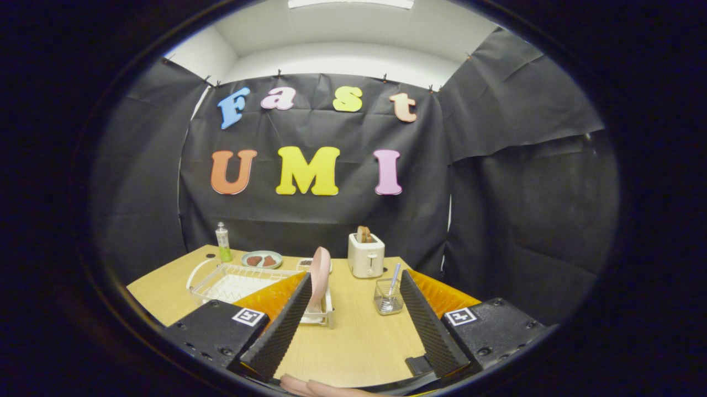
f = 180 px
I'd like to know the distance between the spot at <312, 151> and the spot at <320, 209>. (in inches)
Approximately 14.9 inches

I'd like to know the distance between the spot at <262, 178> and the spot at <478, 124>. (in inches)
Approximately 49.3 inches

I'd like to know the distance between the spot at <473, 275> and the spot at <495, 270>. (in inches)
Approximately 6.9 inches

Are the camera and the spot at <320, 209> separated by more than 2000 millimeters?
No

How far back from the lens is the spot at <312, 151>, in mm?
Approximately 945 millimeters

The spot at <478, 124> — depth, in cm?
Approximately 70.8 centimeters

